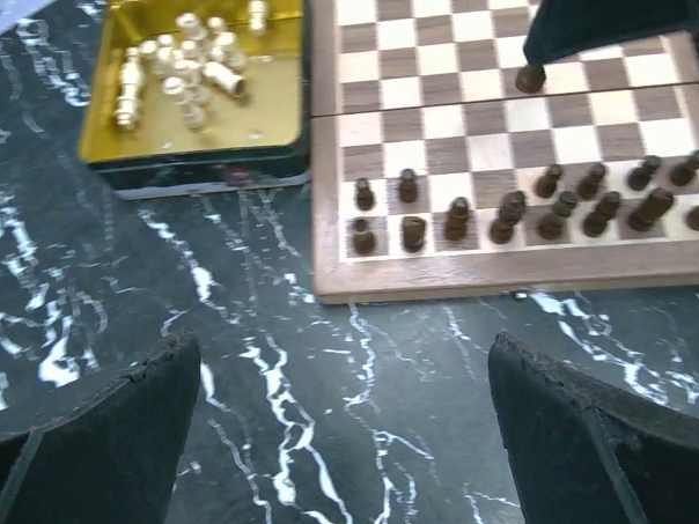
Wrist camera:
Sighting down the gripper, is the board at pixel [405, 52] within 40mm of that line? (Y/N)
N
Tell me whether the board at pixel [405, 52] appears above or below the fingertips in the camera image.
above
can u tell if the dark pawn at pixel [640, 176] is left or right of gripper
right
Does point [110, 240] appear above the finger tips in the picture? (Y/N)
Y
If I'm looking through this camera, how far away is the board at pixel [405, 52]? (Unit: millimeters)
roughly 397mm
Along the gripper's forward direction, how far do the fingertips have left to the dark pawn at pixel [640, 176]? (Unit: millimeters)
roughly 184mm
